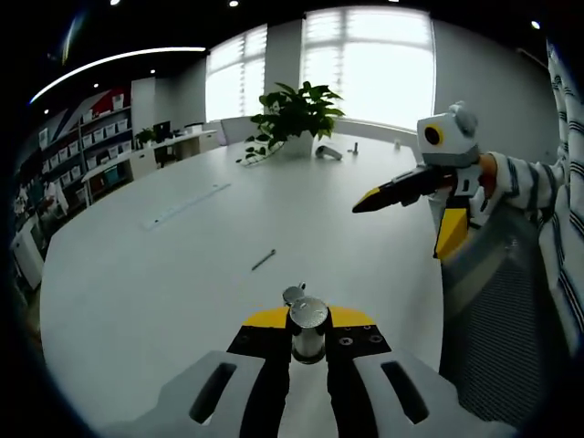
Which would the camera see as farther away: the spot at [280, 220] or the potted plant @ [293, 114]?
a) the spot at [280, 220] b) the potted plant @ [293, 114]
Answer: b
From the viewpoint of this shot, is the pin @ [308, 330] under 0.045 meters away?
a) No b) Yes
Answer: a
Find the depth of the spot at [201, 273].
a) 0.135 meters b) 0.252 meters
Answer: b
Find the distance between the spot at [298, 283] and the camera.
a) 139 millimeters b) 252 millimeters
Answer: b
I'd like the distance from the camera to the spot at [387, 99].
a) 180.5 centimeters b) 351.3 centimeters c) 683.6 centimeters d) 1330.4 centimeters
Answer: a
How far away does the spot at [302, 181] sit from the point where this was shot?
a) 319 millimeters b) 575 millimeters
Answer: b
